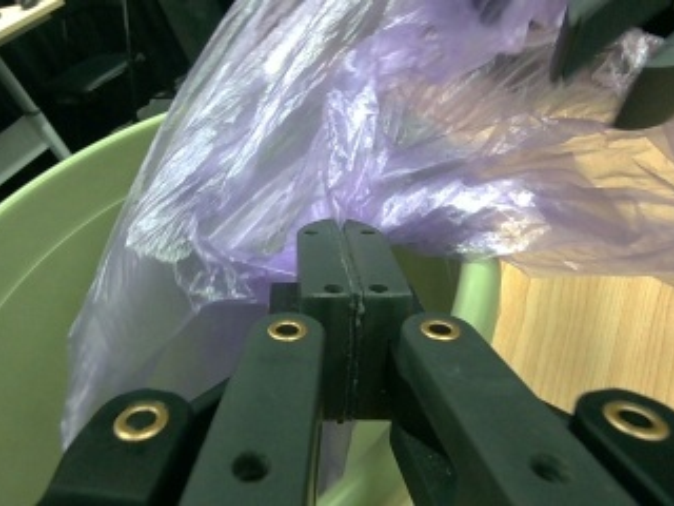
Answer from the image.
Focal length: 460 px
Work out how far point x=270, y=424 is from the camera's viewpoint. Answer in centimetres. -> 5.5
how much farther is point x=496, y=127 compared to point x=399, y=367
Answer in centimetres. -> 6.1
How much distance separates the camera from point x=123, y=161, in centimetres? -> 23.2
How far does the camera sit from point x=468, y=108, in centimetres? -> 14.6
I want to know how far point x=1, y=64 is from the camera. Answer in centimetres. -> 153.7
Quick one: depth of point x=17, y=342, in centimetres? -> 19.9
